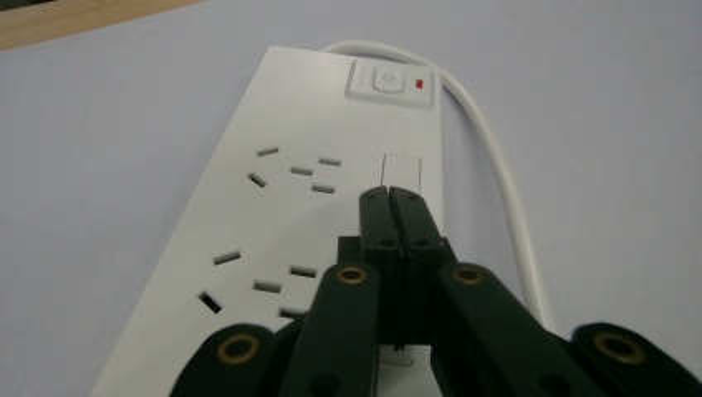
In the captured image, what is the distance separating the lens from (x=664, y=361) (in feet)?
0.175

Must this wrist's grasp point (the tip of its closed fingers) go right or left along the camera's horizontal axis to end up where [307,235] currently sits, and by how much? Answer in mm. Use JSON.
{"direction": "left", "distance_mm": 23}

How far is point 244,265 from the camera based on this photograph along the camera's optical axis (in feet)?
0.347

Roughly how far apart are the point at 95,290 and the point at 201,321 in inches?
2.21

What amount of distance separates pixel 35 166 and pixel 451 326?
7.17 inches

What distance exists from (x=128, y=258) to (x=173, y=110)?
82mm

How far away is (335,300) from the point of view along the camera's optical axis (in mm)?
63

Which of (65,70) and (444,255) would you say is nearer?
(444,255)

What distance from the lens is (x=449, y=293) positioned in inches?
2.57

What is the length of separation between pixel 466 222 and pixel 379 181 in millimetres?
46

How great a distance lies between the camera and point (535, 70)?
8.65 inches

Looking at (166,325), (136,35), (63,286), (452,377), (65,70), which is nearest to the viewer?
(452,377)

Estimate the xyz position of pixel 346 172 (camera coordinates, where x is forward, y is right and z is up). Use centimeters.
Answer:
(12.9, -0.2, 0.9)

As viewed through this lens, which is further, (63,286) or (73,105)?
(73,105)

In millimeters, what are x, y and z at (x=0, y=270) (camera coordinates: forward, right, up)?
(126, -123, -25)

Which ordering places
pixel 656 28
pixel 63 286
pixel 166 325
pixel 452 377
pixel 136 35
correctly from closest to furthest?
1. pixel 452 377
2. pixel 166 325
3. pixel 63 286
4. pixel 136 35
5. pixel 656 28

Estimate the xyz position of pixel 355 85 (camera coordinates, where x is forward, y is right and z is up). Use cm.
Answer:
(15.7, 0.2, 5.0)

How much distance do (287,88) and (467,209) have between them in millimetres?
93

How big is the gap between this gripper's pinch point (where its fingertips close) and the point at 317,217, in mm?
21

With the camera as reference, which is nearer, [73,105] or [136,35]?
[73,105]

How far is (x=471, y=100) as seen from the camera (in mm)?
186

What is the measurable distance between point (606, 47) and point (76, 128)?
1.047ft

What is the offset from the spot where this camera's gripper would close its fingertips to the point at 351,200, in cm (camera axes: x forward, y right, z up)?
(0.9, -0.9, 0.7)

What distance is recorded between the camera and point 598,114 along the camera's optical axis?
7.80 inches

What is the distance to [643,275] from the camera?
0.460ft

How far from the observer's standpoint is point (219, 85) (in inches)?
7.59

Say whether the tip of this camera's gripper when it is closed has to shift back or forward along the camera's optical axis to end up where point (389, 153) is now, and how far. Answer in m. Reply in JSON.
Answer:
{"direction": "forward", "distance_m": 0.023}
